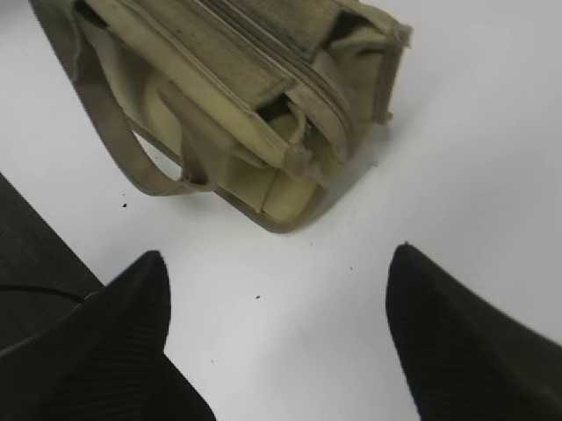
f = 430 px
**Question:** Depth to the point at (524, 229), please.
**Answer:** 35.9 cm.

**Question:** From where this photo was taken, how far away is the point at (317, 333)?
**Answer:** 35.1 cm.

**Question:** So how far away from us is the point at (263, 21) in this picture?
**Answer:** 23.7 cm.

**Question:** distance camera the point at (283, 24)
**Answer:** 23.6 cm.

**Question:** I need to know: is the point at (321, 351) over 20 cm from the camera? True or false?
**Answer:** True.

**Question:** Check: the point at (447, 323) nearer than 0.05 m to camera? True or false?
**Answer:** False.

